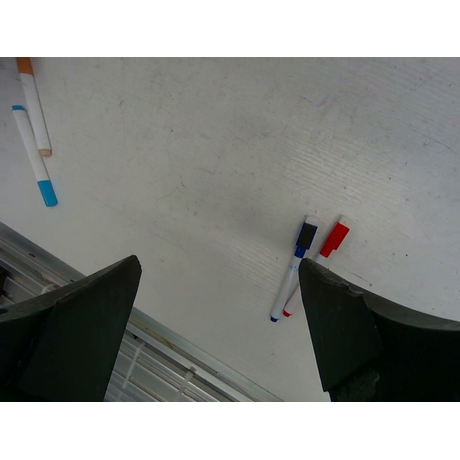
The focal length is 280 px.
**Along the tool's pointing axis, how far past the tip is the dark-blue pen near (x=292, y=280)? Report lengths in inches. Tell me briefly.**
Close to 2.3 inches.

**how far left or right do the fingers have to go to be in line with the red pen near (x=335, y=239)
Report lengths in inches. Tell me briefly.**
Looks like 4.0 inches to the right.

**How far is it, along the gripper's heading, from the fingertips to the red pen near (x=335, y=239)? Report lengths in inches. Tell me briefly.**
The red pen near (x=335, y=239): 3.0 inches.

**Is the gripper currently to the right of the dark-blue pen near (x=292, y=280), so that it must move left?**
No

